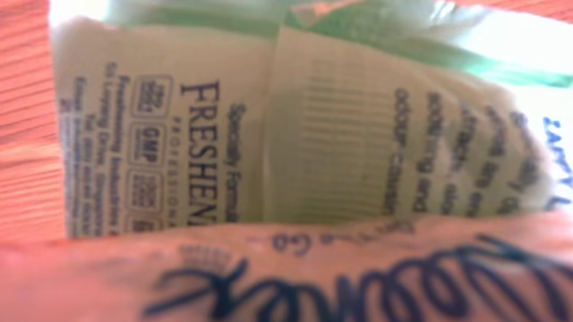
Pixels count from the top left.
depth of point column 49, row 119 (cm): 20
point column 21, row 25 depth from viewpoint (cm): 18
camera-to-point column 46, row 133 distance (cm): 20
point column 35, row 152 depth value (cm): 20
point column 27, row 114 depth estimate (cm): 19
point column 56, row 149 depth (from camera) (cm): 20
